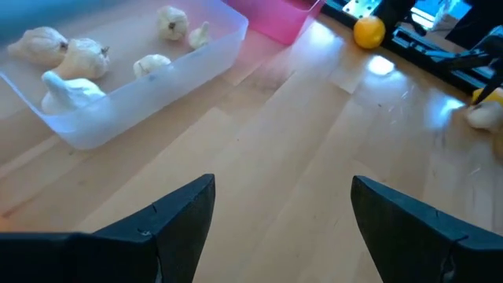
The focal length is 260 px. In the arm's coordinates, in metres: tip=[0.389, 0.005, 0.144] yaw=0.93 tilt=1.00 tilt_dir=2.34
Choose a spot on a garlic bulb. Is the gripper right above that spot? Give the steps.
Garlic bulb: pixel (41, 47)
Where the gripper would land: (223, 262)
Error right in the image ≈ -0.223 m
Error up in the image ≈ 0.198 m
Image right, in the arm's axes = (cos(yaw), sin(yaw)) = (cos(0.93), sin(0.93)) = (0.598, 0.802)
Image up, in the arm's axes = (-sin(yaw), cos(yaw)) = (-0.802, 0.598)
Move = error right × image right + error up × image up = -0.223 × (0.598, 0.802) + 0.198 × (-0.802, 0.598) = (-0.292, -0.060) m
Goal = tip + move = (0.389, 0.005) + (-0.292, -0.060) = (0.097, -0.055) m
Length of the move = √((-0.292)² + (-0.060)²) = 0.298 m
Lined up (within 0.02 m)? 0.298 ≥ 0.02, so no
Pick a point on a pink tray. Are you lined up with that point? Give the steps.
Pink tray: pixel (280, 18)
Where the gripper would land: (223, 262)
Error right in the image ≈ 0.055 m
Error up in the image ≈ 0.349 m
Image right, in the arm's axes = (cos(yaw), sin(yaw)) = (cos(0.93), sin(0.93)) = (0.598, 0.802)
Image up, in the arm's axes = (-sin(yaw), cos(yaw)) = (-0.802, 0.598)
Move = error right × image right + error up × image up = 0.055 × (0.598, 0.802) + 0.349 × (-0.802, 0.598) = (-0.247, 0.253) m
Goal = tip + move = (0.389, 0.005) + (-0.247, 0.253) = (0.142, 0.258) m
Length of the move = √((-0.247)² + 0.253²) = 0.354 m
Lined up (within 0.02 m)? 0.354 ≥ 0.02, so no
